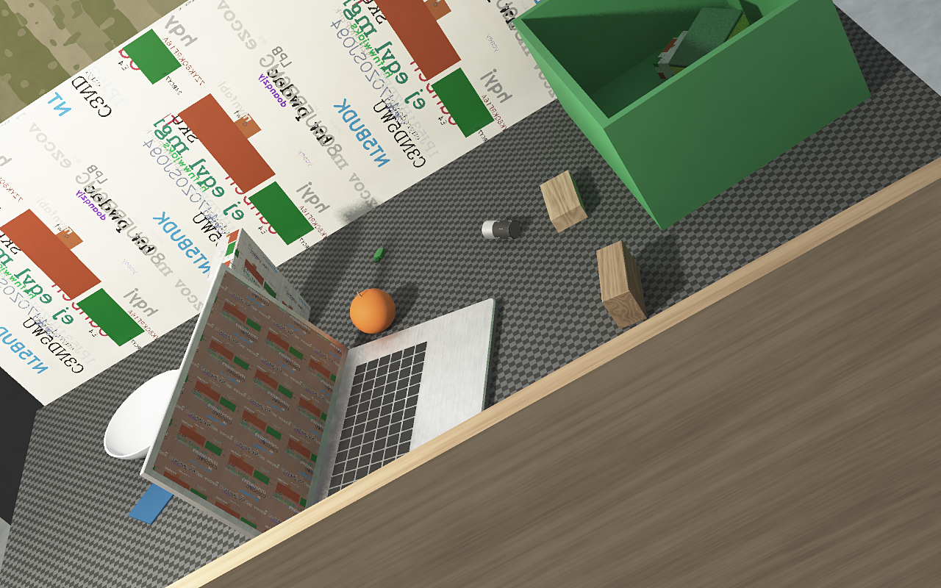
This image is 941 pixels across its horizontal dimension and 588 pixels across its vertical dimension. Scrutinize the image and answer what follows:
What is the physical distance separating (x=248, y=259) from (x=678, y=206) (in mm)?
610

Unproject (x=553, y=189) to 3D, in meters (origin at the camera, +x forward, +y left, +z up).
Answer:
(1.623, -0.114, 0.144)

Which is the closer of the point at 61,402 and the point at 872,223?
the point at 872,223

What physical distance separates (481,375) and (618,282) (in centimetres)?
20.6

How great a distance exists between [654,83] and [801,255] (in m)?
0.929

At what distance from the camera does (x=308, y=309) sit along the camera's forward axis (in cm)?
177.3

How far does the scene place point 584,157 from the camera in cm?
168.2

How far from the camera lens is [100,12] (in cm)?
405.6

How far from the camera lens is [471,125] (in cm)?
189.6

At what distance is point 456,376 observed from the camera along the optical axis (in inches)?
57.52

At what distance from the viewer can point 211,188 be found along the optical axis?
188.5cm

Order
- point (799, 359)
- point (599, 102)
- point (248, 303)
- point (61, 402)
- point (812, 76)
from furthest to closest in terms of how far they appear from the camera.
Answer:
point (61, 402)
point (599, 102)
point (248, 303)
point (812, 76)
point (799, 359)

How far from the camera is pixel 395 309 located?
165.9cm

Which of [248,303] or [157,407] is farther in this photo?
[157,407]

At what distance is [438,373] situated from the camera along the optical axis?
4.874 feet

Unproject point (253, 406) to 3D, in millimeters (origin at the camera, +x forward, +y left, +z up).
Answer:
(1448, 265, -138)

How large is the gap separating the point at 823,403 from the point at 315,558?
412 mm

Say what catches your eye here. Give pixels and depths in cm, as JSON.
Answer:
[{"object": "laptop", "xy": [306, 403], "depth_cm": 151.4}, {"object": "battery", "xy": [501, 229], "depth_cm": 162.1}]
